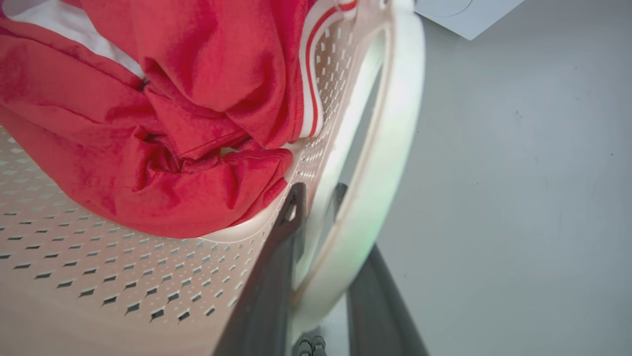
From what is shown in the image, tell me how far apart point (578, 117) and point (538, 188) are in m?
0.192

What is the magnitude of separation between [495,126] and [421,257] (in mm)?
314

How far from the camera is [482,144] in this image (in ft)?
1.618

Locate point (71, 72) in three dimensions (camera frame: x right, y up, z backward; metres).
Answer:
(-0.194, 0.081, -0.185)

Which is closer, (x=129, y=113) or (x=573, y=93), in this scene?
(x=129, y=113)

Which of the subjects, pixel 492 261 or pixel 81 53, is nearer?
pixel 81 53

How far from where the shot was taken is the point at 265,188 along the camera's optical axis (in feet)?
0.682

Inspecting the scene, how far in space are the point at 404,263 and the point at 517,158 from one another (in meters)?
0.328

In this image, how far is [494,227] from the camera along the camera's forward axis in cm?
48.7

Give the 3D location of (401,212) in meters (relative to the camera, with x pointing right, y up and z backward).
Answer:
(0.168, -0.074, -0.466)

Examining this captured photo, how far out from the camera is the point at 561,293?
47.9 cm

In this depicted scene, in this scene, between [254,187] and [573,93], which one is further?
[573,93]

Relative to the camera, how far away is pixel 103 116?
0.187 meters

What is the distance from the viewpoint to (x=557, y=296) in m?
0.479

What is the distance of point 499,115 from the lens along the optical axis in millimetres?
499

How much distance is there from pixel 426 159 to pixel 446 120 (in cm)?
9.0

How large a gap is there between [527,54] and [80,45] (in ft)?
2.437

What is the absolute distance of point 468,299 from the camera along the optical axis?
1.547ft

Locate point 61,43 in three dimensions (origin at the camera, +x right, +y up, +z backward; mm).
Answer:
(-202, 104, -183)

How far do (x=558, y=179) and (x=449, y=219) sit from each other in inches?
10.93

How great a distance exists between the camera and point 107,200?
0.617 ft
